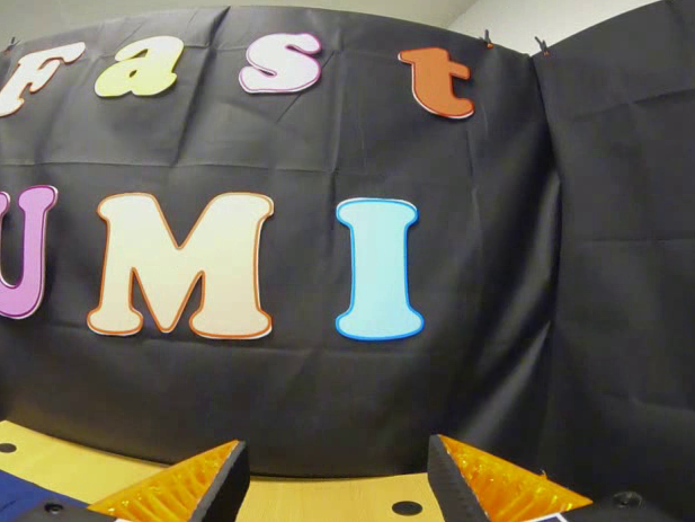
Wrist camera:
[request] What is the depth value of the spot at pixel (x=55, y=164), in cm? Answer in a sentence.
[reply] In this image, the depth of the spot at pixel (x=55, y=164) is roughly 50.7 cm.
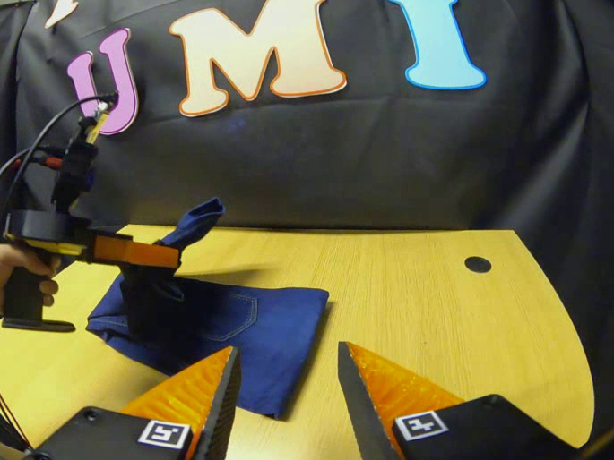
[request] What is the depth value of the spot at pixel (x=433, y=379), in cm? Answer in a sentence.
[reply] In this image, the depth of the spot at pixel (x=433, y=379) is roughly 28.7 cm.
